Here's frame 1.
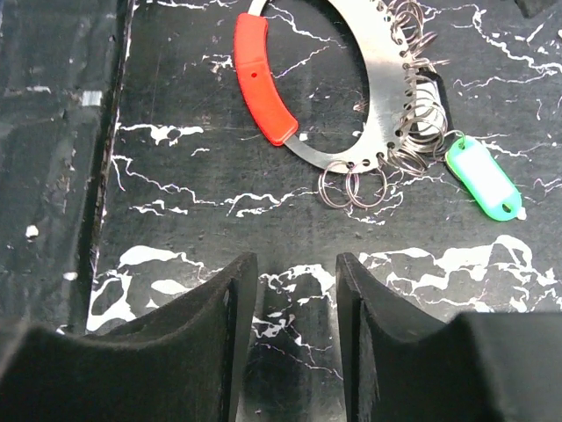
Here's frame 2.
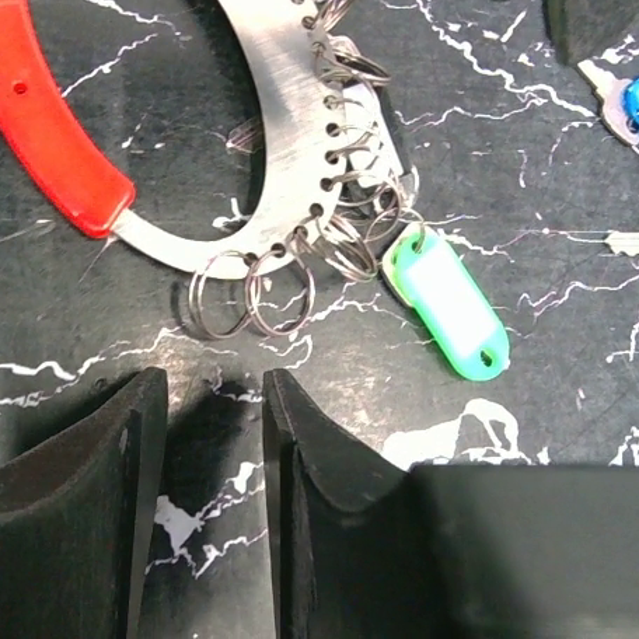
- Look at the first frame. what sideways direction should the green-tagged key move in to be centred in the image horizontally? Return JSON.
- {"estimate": "left"}
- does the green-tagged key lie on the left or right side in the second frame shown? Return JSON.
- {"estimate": "right"}
